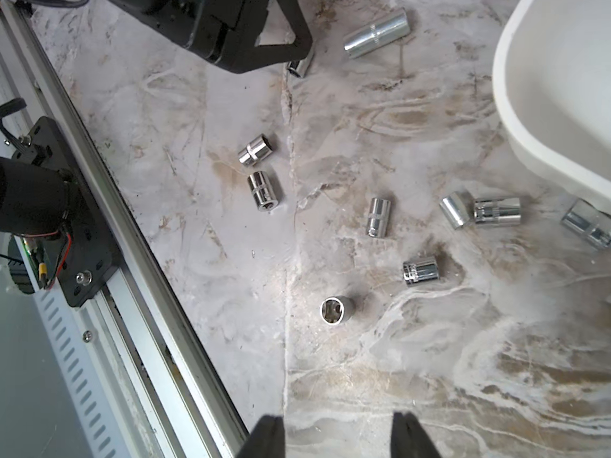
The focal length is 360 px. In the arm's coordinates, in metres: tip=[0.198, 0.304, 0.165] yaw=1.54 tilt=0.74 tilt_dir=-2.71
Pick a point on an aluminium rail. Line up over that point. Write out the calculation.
Aluminium rail: at (158, 292)
Going straight down, the gripper lands at: (426, 356)
Offset right in the picture: about -0.231 m
Offset up in the picture: about 0.037 m
Picture right, in the arm's axes = (cos(yaw), sin(yaw)) = (cos(1.54), sin(1.54)) = (0.031, 1.000)
Picture up, in the arm's axes = (-sin(yaw), cos(yaw)) = (-1.000, 0.031)
Move = offset right * picture right + offset up * picture up = -0.231 * (0.031, 1.000) + 0.037 * (-1.000, 0.031) = (-0.044, -0.230) m
New position = tip + move = (0.198, 0.304) + (-0.044, -0.230) = (0.154, 0.074) m
Length of the move = sqrt((-0.044)^2 + (-0.230)^2) = 0.234 m
Already lined up (within 0.02 m)? 0.234 >= 0.02, so no
